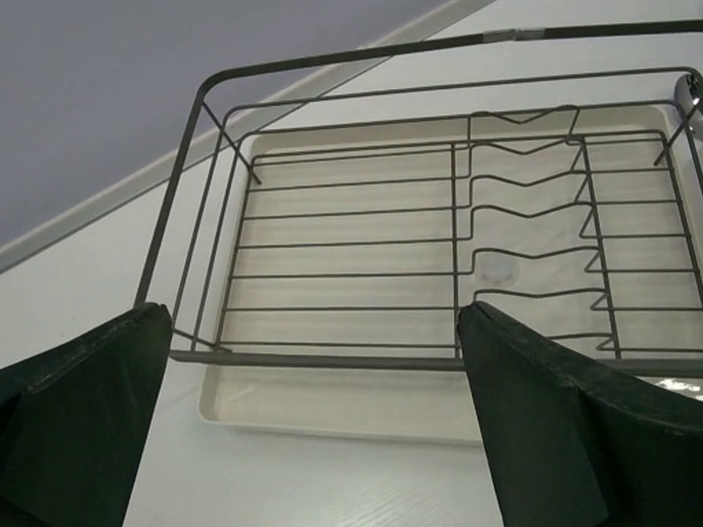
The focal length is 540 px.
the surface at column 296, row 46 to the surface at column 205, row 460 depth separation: 15.8 centimetres
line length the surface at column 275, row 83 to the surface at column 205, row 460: 41.7 centimetres
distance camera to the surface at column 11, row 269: 57.9 centimetres
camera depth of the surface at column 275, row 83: 62.4 centimetres
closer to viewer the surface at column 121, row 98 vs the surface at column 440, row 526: the surface at column 440, row 526
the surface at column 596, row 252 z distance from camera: 41.7 centimetres
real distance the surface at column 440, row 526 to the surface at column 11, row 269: 51.2 centimetres
